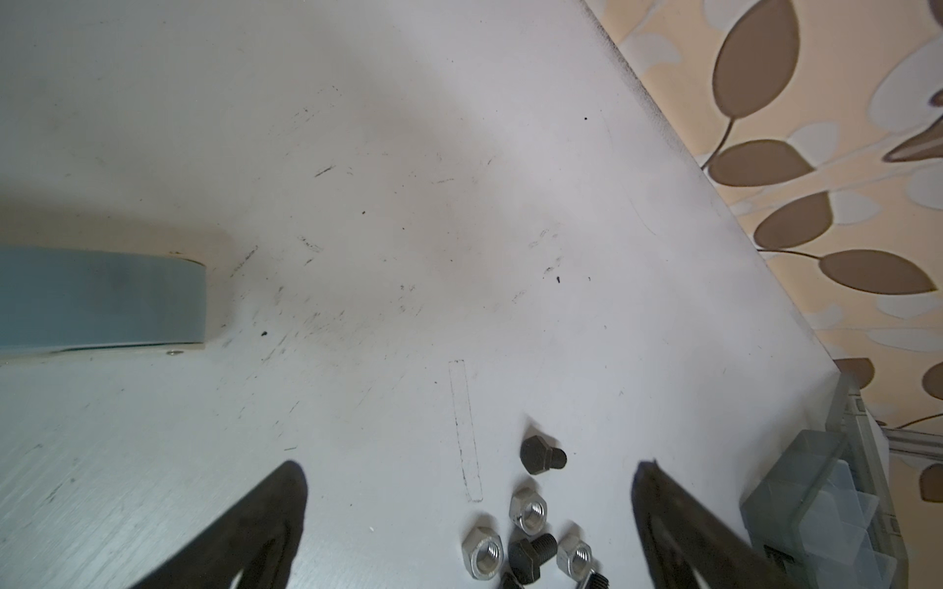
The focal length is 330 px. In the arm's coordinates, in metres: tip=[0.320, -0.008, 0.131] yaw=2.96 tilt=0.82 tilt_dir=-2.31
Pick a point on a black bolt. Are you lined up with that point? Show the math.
Black bolt: at (541, 457)
Going straight down, the gripper lands at: (368, 423)
Error right in the picture ≈ 0.117 m
Error up in the picture ≈ -0.027 m
Picture right, in the arm's axes = (cos(yaw), sin(yaw)) = (cos(2.96), sin(2.96)) = (-0.984, 0.181)
Picture up, in the arm's axes = (-sin(yaw), cos(yaw)) = (-0.181, -0.984)
Move = error right · picture right + error up · picture up = 0.117 · (-0.984, 0.181) + (-0.027) · (-0.181, -0.984) = (-0.110, 0.048) m
Target = tip + move = (0.320, -0.008) + (-0.110, 0.048) = (0.210, 0.040) m
Length of the move = √((-0.110)² + 0.048²) = 0.120 m
Lined up (within 0.02 m)? 0.120 ≥ 0.02, so no
